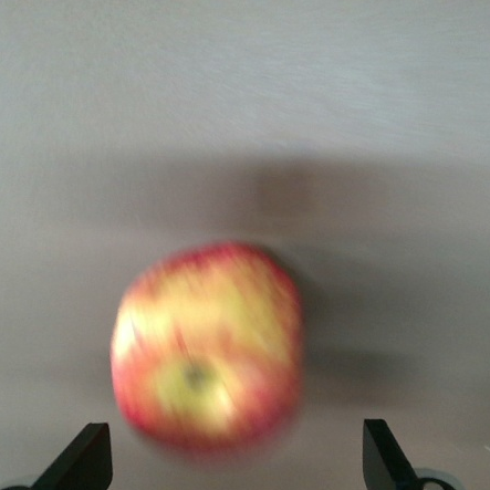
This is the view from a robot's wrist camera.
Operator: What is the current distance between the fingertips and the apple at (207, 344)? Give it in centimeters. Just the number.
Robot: 5.2
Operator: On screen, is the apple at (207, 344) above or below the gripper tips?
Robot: above
